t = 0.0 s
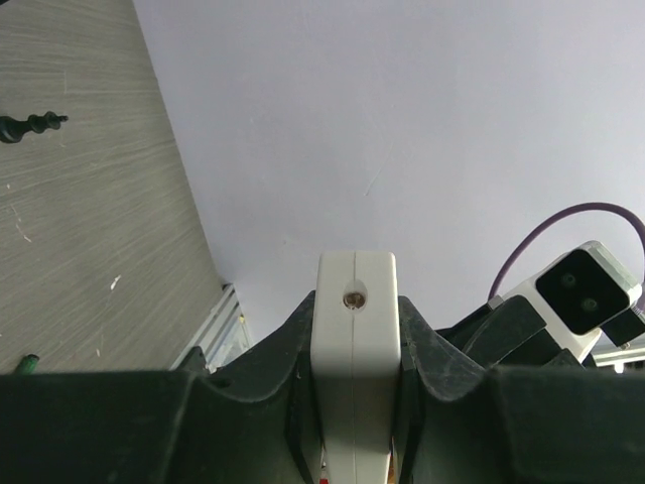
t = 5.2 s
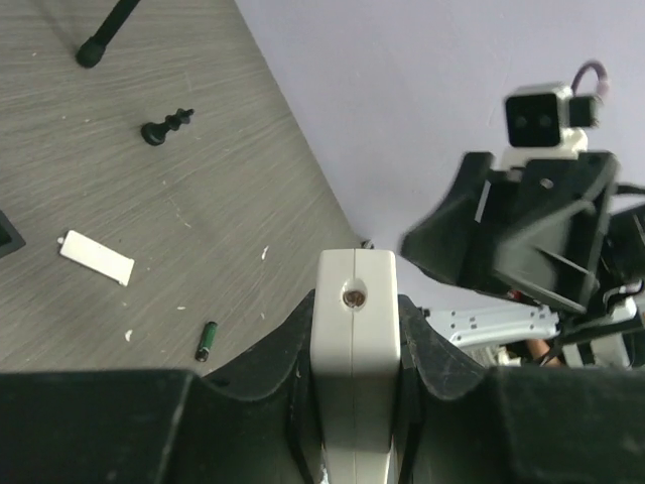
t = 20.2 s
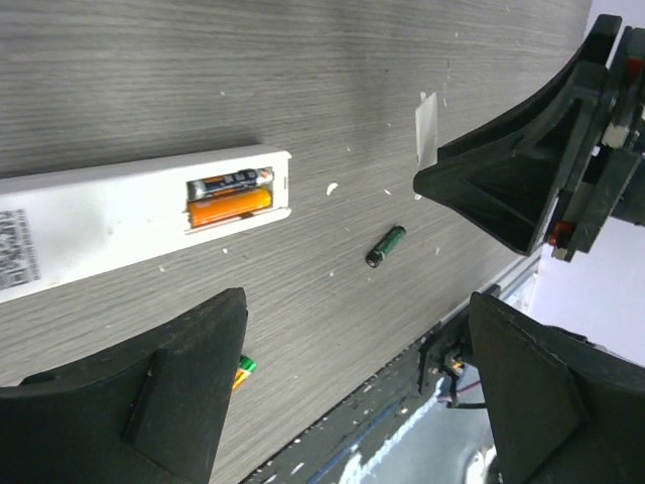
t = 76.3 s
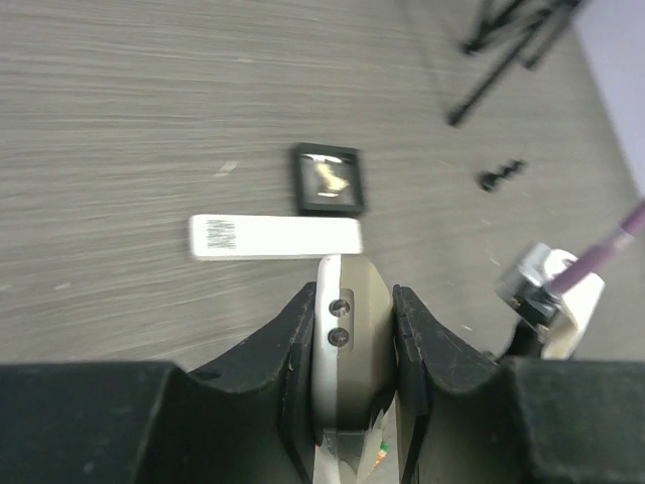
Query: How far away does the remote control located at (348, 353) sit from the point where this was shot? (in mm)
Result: About 105 mm.
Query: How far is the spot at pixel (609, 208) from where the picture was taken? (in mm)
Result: About 634 mm.
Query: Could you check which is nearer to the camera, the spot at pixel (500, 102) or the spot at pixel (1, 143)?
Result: The spot at pixel (1, 143).
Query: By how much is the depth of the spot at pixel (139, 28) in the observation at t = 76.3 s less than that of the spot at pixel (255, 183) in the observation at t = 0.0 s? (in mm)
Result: 412 mm.
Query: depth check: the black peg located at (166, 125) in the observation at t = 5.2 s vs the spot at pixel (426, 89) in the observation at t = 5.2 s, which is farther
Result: The spot at pixel (426, 89) in the observation at t = 5.2 s.
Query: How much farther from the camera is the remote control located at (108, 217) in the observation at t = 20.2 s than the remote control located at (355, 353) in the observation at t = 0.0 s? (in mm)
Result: 73 mm.
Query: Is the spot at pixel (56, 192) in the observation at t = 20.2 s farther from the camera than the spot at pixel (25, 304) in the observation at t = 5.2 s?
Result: Nope.
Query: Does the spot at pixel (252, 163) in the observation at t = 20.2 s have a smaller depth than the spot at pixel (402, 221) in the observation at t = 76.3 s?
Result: Yep.
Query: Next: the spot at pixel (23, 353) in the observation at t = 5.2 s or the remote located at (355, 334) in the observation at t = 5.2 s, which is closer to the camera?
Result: The remote located at (355, 334) in the observation at t = 5.2 s.
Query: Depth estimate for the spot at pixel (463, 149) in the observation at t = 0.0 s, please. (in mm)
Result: About 775 mm.
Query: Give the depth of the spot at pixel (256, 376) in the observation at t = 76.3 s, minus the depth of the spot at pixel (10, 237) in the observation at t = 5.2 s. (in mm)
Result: -247 mm.
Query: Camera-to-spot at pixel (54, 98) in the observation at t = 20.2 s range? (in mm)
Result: About 160 mm.
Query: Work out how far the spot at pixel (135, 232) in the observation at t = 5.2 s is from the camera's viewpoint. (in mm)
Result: About 435 mm.
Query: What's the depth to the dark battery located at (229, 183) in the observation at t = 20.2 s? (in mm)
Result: About 199 mm.
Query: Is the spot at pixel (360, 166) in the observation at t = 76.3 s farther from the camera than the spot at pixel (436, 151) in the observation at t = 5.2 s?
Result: Nope.
